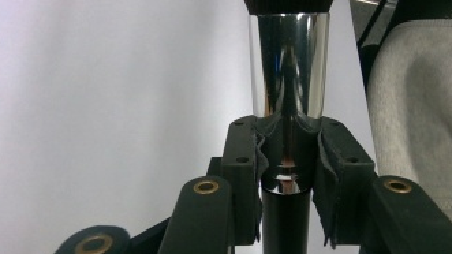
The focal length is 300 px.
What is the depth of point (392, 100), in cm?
27.0
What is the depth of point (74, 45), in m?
0.191
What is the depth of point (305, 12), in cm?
7.3
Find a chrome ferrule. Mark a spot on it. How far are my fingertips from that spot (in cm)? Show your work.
Where the fingertips would meet: at (290, 158), depth: about 11.2 cm
Chrome ferrule: at (288, 36), depth: about 7.3 cm
Forward = object depth - fingertip depth = 7.3 - 11.2 = -3.9 cm
Right of the fingertips: about -0.4 cm
Down from the fingertips: about -3.1 cm
Straight-line distance = sqrt(forward^2 + right^2 + down^2) = sqrt((-3.9)^2 + (-0.4)^2 + (-3.1)^2) = 5.0 cm
